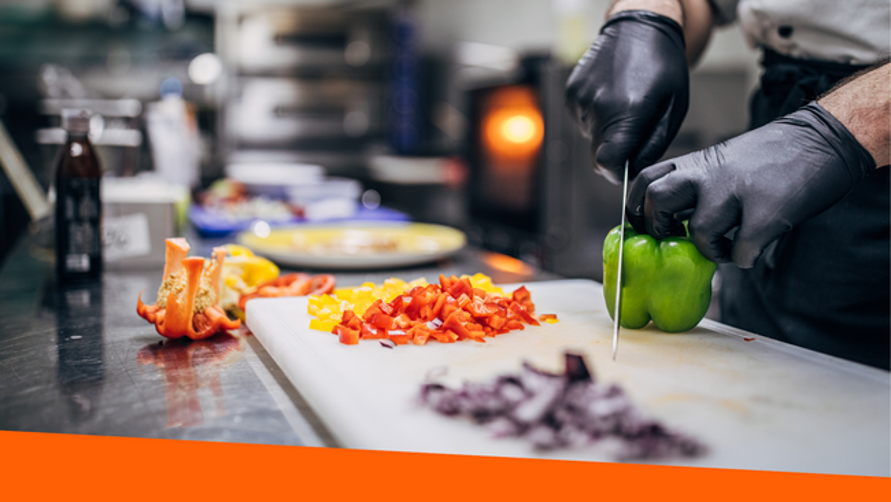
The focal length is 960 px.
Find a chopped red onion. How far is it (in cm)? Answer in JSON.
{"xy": [561, 412], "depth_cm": 55.2}
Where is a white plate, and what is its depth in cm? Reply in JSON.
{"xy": [357, 244], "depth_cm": 120.6}
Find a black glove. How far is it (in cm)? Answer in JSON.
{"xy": [750, 184], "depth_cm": 67.8}
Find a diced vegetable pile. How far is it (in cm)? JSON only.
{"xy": [424, 310], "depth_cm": 72.0}
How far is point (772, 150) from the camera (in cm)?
68.4
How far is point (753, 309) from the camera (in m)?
0.916
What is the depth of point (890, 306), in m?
0.801
